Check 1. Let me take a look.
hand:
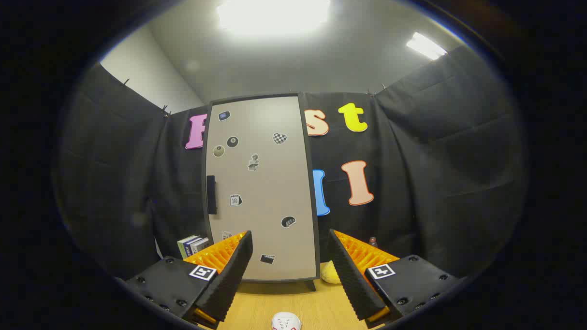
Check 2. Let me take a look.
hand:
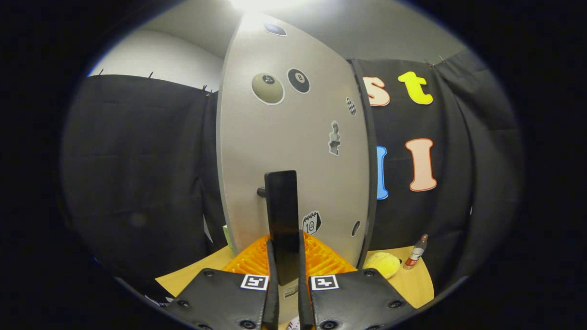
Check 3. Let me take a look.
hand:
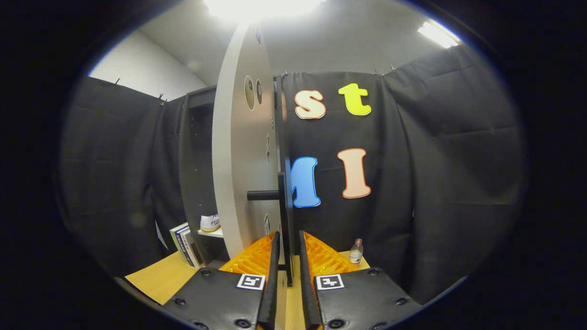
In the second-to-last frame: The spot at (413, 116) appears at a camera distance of 523 mm.
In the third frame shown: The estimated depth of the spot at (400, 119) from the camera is 684 mm.
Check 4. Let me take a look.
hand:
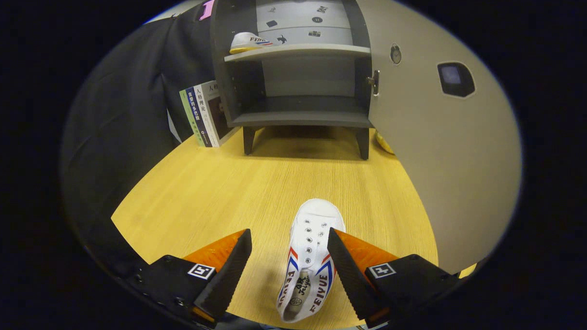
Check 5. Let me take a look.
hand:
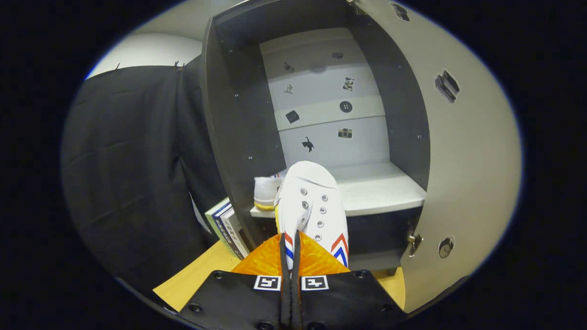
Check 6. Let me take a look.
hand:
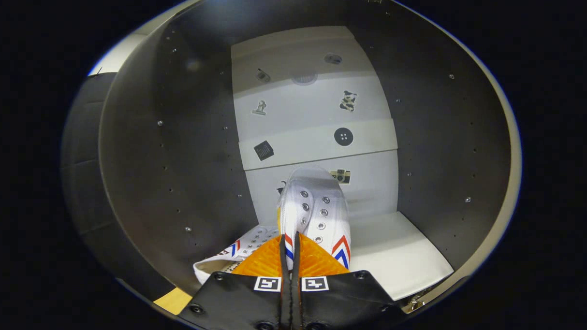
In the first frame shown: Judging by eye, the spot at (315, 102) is 1090 mm from the camera.
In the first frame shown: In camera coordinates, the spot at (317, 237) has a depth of 462 mm.
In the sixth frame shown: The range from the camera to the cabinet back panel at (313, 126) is 312 mm.
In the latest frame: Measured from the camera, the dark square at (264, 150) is 334 mm away.
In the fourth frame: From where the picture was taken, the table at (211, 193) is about 312 mm away.
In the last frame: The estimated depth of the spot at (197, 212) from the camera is 179 mm.
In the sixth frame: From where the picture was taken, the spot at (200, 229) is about 173 mm away.
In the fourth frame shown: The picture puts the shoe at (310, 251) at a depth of 168 mm.
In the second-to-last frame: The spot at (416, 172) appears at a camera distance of 255 mm.
